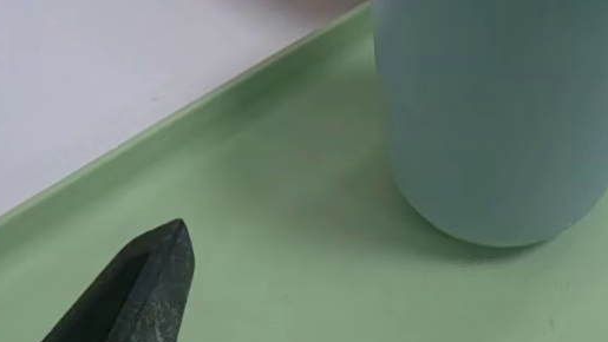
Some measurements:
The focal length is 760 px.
- Please tell me the depth of point (396, 81) as seen from the camera. Reply in plain English.
- It's roughly 6.8 inches from the lens.
- what is distance of the pale blue plastic cup at pixel (520, 48) to the camera
Reply in plain English.
- The depth is 5.6 inches.
- Can you tell how far point (133, 123) is from the camera? Reply in plain English.
- Looks like 10.4 inches.
